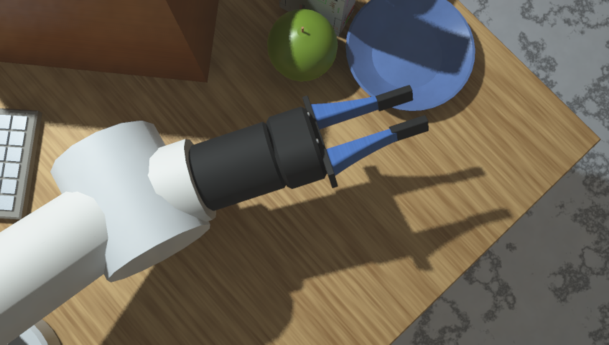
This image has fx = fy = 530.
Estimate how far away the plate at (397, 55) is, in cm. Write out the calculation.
Real size ≈ 15.4 cm
Opposite edges: (346, 55), (474, 55)
Size in the image = 474 - 346 = 128 px
Depth = focal length · real size / size in the image = 530 · 15.4 / 128 = 63.8 cm
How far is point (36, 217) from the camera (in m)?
0.45
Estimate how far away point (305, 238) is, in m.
0.62
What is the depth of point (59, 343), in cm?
59.5
